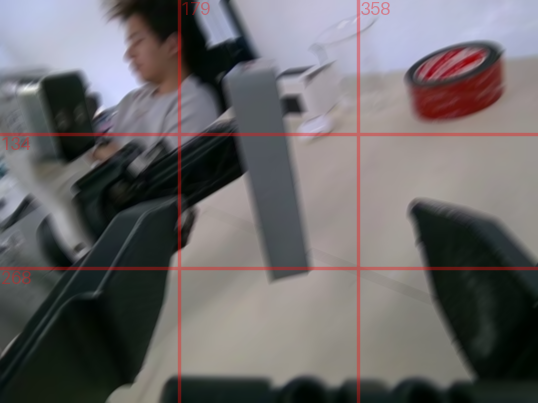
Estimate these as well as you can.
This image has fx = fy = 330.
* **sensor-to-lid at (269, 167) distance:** 11 cm
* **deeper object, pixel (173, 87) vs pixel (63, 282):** Pixel (173, 87)
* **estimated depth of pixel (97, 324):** 6 cm
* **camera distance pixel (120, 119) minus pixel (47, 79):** 93 cm
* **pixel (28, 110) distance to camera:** 14 cm
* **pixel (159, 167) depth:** 16 cm
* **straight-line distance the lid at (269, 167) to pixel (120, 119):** 110 cm
